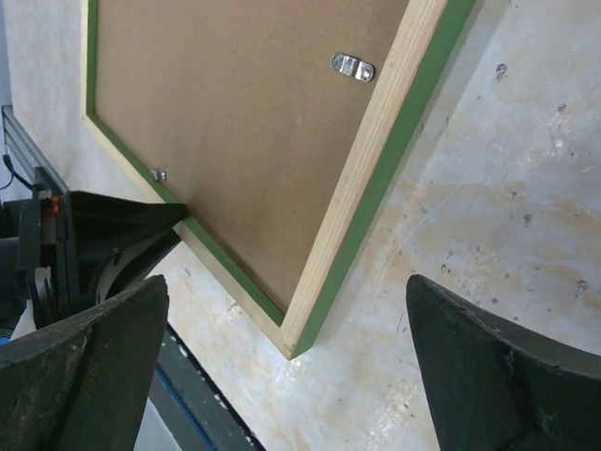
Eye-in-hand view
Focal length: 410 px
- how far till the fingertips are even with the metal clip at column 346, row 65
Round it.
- In the gripper's forward direction, the gap from the tips to the metal clip at column 346, row 65 measures 0.09 metres.
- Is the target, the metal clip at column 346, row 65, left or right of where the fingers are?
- To line up with the metal clip at column 346, row 65, the gripper must shift right.
